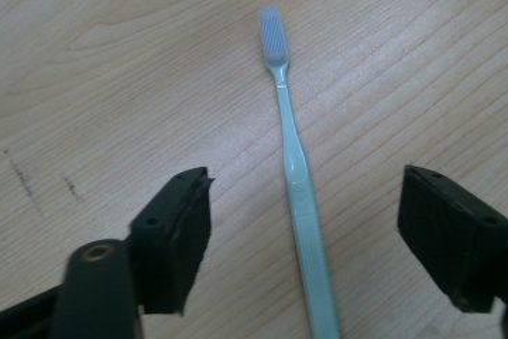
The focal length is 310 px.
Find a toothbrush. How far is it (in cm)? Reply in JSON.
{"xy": [301, 197], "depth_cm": 15.1}
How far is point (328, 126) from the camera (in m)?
0.156
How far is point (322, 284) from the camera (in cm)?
14.7
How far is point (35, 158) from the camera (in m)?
0.163
